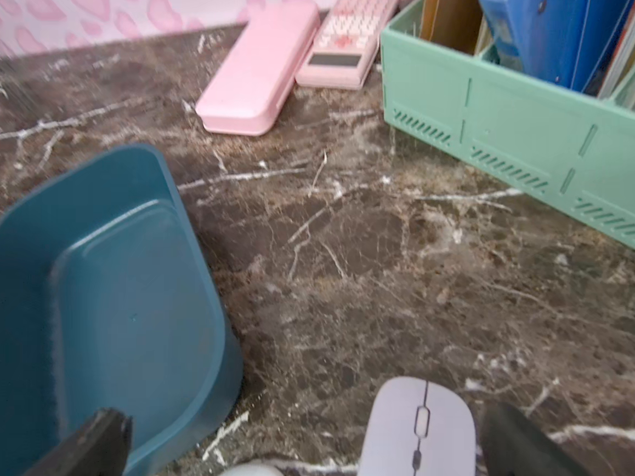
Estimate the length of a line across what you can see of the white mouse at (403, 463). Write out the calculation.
True span ≈ 6.0 cm
Edges: (359, 460), (475, 470)
Span in the image = √((475 - 359)² + (470 - 460)²) = 116 px
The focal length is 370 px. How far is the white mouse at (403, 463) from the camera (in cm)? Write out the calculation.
Depth = focal length · true span / span in the image = 370 · 6.0 / 116 = 19.1 cm
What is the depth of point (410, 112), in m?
0.331
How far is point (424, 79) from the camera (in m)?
0.294
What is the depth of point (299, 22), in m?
0.451
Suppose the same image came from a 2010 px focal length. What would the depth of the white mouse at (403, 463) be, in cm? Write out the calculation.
Depth = focal length · true span / span in the image = 2010 · 6.0 / 116 = 104.0 cm
